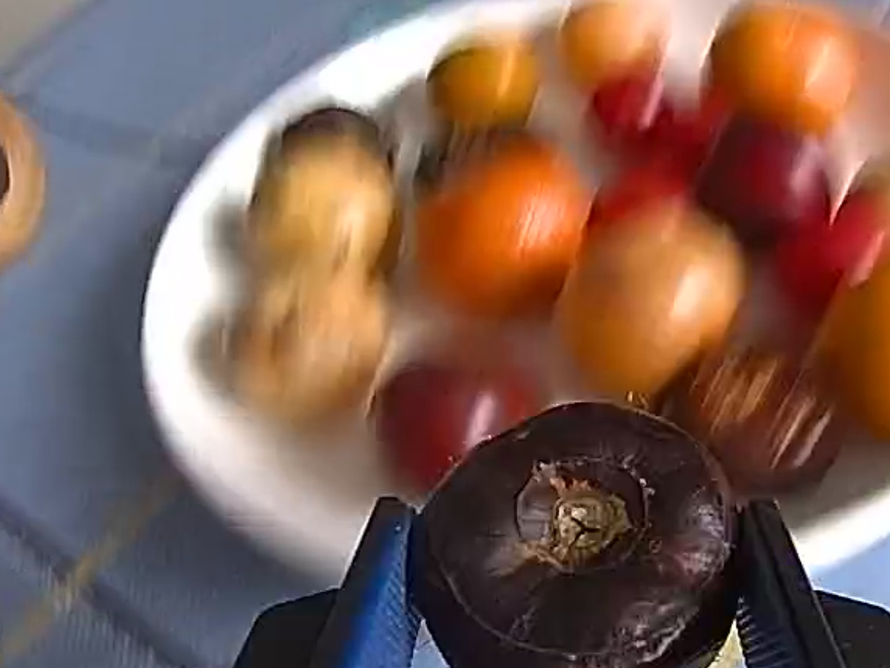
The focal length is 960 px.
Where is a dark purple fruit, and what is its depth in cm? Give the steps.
Position in the image: (570, 558)
Edge pixels: (435, 644), (730, 496)
Span in pixels = √((730 − 435)² + (644 − 496)²) = 330 px
Physical span ≈ 4.1 cm
Distance = focal length × physical span / span in pixels = 960 × 4.1 / 330 = 11.9 cm
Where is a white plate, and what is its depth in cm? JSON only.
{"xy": [294, 488], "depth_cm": 21.2}
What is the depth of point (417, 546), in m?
0.115
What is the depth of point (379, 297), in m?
0.244
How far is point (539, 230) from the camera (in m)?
0.243
